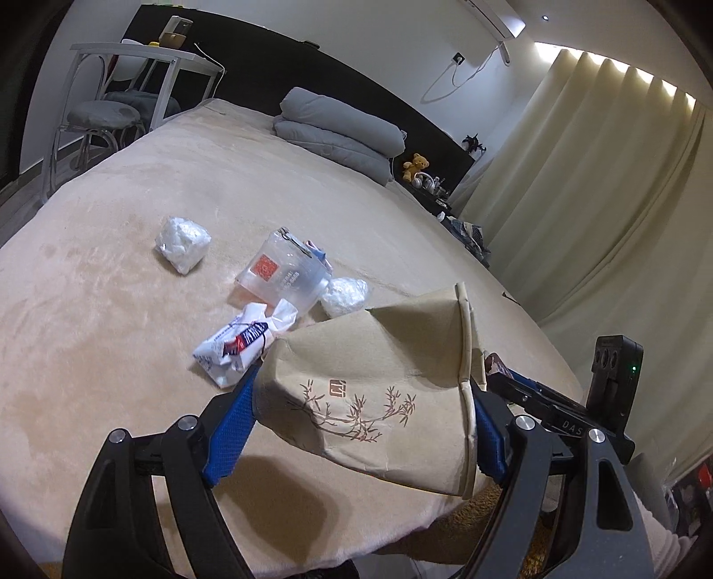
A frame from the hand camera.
Compute the depth of the spot at pixel (522, 234) in camera coordinates.
Roughly 1623mm from the viewpoint.
Tell me: the spot at pixel (558, 413) or the spot at pixel (390, 248), which is nearer the camera?
Closer: the spot at pixel (558, 413)
Need depth of the spot at pixel (227, 212) from the camera.
I'd say 337mm.
Pick the nearer of the spot at pixel (432, 414) and the spot at pixel (333, 102).
The spot at pixel (432, 414) is closer.
